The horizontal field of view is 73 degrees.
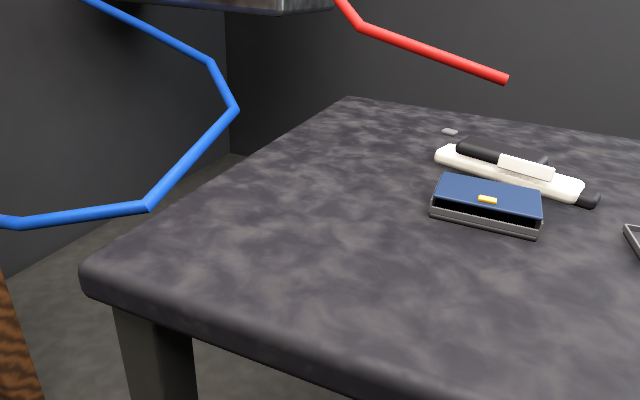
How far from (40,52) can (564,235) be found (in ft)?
5.38

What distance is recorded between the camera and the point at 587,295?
1.429ft

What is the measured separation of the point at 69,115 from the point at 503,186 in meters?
1.60

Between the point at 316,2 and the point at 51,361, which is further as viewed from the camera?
the point at 316,2

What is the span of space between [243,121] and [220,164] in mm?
290

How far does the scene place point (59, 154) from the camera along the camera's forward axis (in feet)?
5.30

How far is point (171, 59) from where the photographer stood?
6.735 feet

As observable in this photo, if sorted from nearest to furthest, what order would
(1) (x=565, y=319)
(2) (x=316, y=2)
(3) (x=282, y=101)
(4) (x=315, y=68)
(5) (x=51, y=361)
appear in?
(1) (x=565, y=319)
(5) (x=51, y=361)
(2) (x=316, y=2)
(4) (x=315, y=68)
(3) (x=282, y=101)

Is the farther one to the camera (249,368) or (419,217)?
(249,368)

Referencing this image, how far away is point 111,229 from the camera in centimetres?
185.9

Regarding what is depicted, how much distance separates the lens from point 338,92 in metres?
2.28

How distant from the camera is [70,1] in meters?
1.52

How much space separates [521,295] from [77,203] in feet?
5.76

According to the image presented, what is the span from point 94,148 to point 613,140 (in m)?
1.74

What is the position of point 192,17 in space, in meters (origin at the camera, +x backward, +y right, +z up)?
(-2.123, -0.621, 0.889)

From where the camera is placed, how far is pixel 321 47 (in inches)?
87.41

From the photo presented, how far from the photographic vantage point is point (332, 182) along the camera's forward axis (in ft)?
2.10

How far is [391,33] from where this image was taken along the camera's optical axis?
585mm

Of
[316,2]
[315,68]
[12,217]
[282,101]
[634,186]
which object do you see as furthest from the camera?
[282,101]

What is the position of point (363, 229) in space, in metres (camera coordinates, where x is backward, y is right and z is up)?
(-0.526, 0.052, -0.036)

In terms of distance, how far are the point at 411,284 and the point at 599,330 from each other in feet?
0.55

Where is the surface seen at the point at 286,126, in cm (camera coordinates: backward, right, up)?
(-248.5, -19.1, 41.9)

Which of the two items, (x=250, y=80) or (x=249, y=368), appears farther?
(x=250, y=80)
